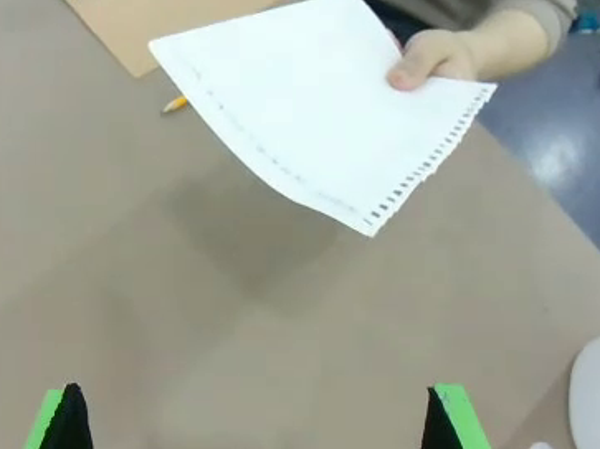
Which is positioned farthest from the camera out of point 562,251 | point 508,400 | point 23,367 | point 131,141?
point 562,251

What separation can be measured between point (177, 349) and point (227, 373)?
0.139ft

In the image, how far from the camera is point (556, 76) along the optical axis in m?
1.919

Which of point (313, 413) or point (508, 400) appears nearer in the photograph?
point (313, 413)

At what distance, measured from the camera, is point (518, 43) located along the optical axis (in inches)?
22.18

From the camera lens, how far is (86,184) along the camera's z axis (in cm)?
49.0

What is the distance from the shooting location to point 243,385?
446mm

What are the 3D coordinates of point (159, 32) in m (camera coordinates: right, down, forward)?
(-0.138, -0.192, 0.568)

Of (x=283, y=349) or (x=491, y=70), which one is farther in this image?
(x=491, y=70)

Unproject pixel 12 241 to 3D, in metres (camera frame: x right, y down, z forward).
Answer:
(-0.236, 0.014, 0.458)

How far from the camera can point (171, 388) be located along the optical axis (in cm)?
43.5

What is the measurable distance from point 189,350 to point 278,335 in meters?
0.071

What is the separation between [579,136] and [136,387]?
1796mm

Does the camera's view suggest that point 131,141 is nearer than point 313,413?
No

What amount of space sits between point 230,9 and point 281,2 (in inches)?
2.21

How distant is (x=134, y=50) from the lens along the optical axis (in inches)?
21.80

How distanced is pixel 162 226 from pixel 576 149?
5.497ft

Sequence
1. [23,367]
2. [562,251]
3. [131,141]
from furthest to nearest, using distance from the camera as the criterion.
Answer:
[562,251], [131,141], [23,367]

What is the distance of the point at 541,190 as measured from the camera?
572mm

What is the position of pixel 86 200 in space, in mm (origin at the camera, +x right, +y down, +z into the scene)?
(-178, -20, 484)

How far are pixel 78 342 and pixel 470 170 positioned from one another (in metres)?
0.386

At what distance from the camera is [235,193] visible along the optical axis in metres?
0.511

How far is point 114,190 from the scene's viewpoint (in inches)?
19.36
